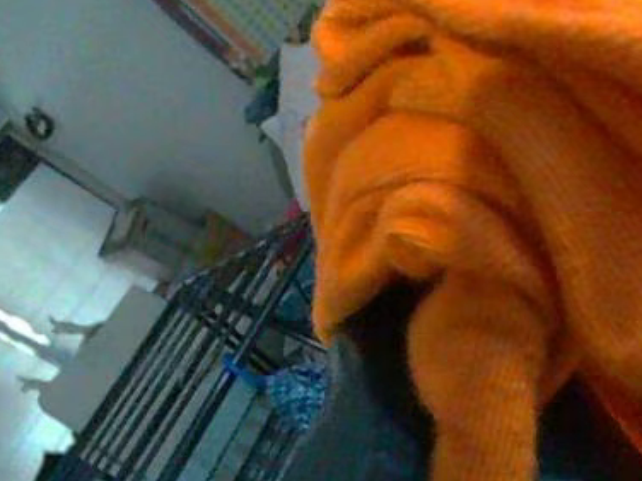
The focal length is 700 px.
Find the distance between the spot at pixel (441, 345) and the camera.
60 millimetres.

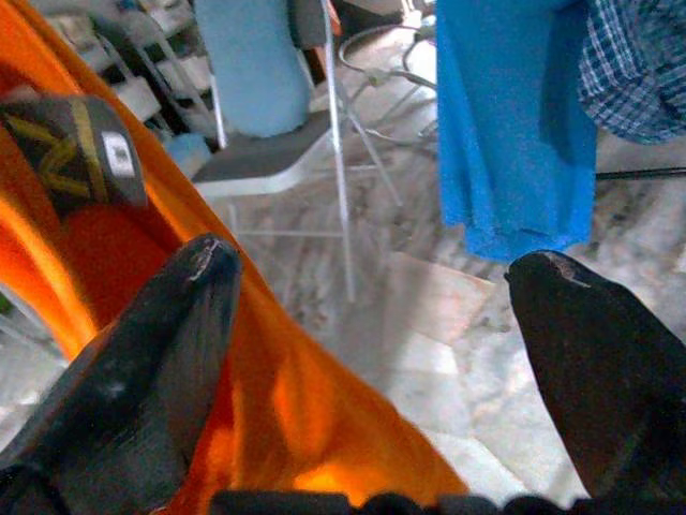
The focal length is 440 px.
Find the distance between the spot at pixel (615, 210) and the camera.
1024 millimetres.

